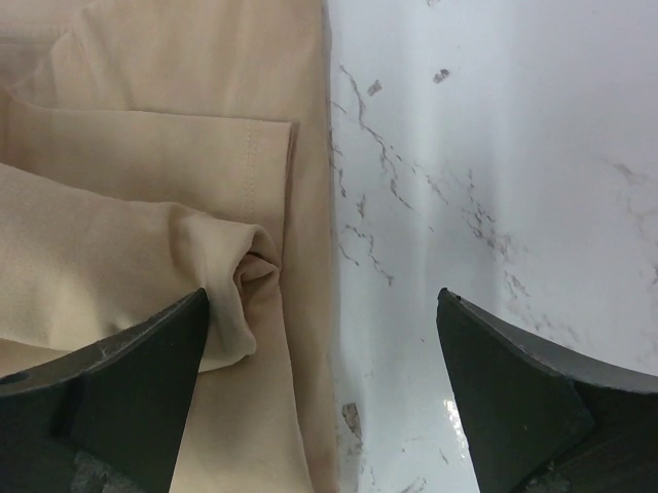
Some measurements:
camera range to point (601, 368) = 3 inches
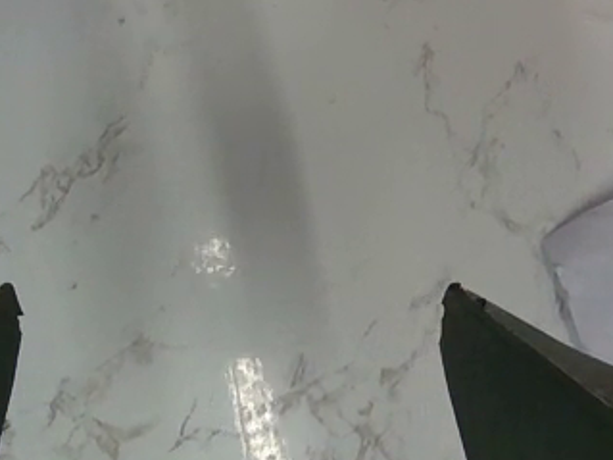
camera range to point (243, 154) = 9 inches
